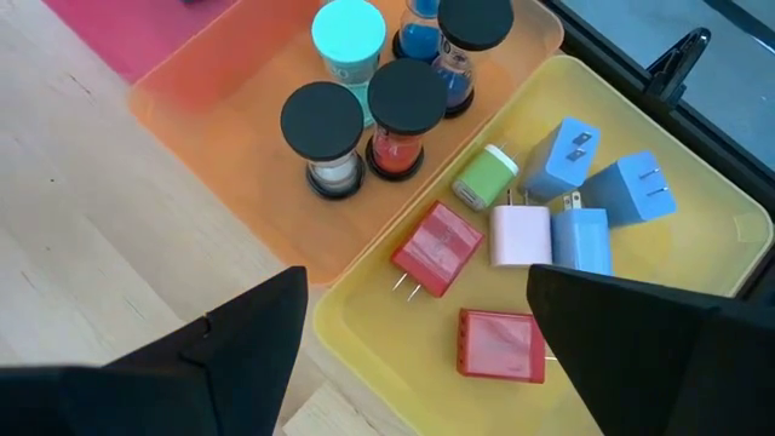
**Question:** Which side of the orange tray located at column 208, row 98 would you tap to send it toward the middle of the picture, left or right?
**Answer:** left

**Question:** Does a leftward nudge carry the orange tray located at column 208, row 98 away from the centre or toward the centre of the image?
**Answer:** away from the centre

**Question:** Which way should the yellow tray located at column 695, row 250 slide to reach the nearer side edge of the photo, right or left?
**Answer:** right

